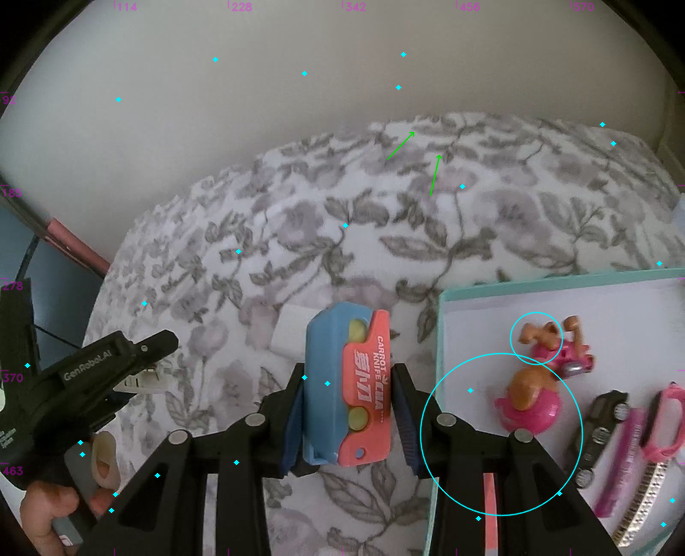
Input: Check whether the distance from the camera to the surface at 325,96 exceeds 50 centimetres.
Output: no
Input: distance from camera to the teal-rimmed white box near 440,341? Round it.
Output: approximately 15 centimetres
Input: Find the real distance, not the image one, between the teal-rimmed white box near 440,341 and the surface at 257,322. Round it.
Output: approximately 17 centimetres
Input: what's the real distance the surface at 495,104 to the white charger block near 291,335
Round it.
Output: approximately 43 centimetres
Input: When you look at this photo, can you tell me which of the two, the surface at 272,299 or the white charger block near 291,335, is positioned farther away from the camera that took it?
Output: the surface at 272,299
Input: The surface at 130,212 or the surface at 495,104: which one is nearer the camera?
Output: the surface at 495,104
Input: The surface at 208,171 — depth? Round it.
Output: approximately 48 centimetres
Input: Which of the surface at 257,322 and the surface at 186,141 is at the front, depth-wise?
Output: the surface at 257,322
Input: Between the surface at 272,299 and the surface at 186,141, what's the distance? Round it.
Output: approximately 47 centimetres
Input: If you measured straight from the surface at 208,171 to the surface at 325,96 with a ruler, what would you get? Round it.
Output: approximately 32 centimetres
